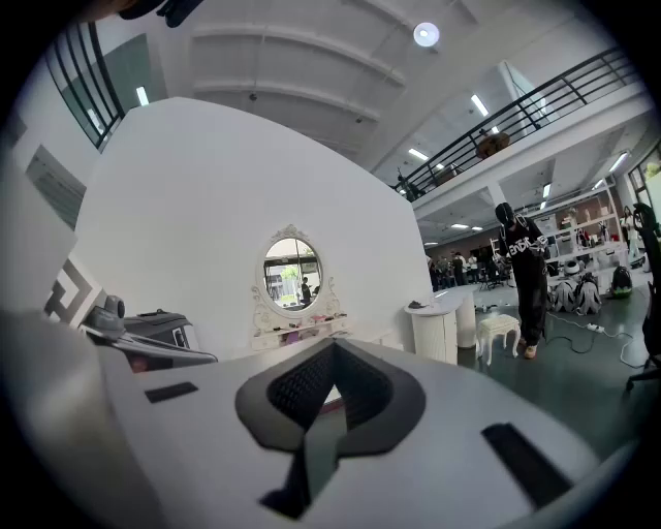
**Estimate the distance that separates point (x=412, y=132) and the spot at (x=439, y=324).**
Somewhere around 501 cm.

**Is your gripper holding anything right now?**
No, your gripper doesn't appear to be holding anything.

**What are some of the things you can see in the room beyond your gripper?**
A mirror, a white cabinet, a stool, a person in black, bags, shelves, a railing and ceiling lights.

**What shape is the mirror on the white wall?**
The mirror is oval.

